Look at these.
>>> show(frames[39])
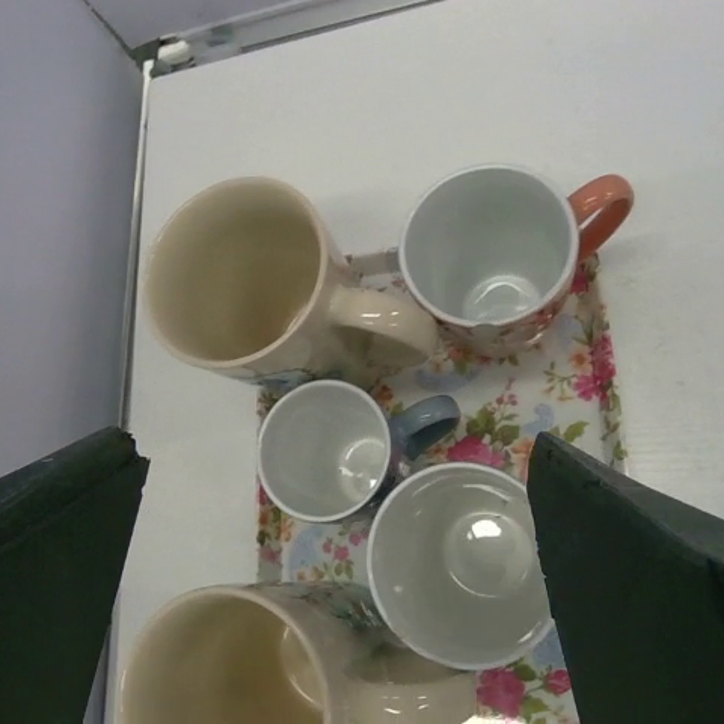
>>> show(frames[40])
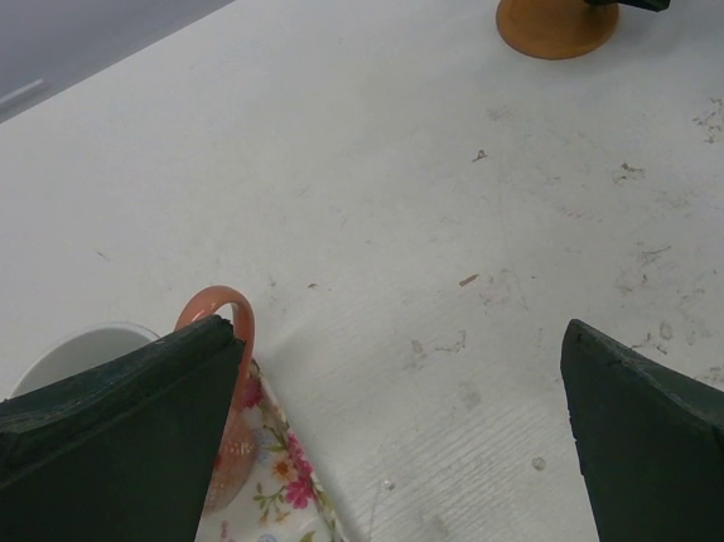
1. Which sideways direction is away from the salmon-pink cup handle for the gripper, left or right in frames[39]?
left
